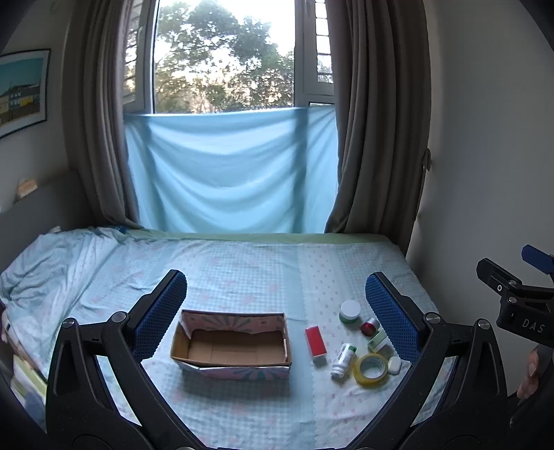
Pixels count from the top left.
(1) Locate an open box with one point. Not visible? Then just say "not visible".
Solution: (232, 343)
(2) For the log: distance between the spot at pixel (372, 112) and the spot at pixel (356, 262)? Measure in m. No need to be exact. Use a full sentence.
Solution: The real-world distance between the spot at pixel (372, 112) and the spot at pixel (356, 262) is approximately 0.69 m.
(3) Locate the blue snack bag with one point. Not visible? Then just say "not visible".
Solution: not visible
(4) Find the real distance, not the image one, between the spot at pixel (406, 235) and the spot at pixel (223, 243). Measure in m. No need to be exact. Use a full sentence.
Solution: The Euclidean distance from the spot at pixel (406, 235) to the spot at pixel (223, 243) measures 1.00 m.
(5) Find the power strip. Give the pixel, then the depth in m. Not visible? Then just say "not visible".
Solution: not visible
